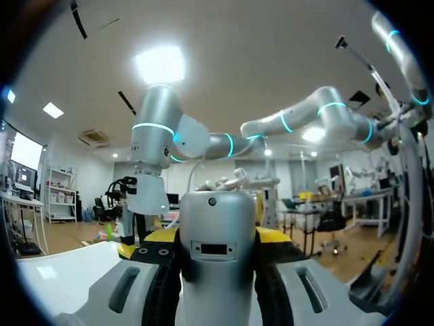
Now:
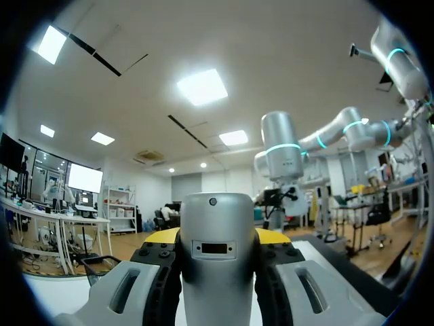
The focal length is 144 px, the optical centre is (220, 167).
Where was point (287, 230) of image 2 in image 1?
hidden
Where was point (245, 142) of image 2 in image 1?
hidden
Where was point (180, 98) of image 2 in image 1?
[135, 74]
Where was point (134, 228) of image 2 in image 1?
[74, 216]
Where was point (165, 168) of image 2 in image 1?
[109, 152]
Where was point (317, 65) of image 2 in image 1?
[288, 66]
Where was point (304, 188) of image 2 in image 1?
[251, 187]
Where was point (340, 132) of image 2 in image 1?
[313, 113]
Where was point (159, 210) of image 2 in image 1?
[99, 198]
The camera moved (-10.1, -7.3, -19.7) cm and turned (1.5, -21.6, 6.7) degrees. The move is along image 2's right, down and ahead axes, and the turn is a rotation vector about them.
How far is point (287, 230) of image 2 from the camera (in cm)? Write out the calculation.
Same point in image 1: hidden, so can't triangulate
Estimated depth ≈ 366.9 cm
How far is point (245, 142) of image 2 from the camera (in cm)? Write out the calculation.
Same point in image 1: hidden, so can't triangulate
Estimated depth ≈ 378.5 cm
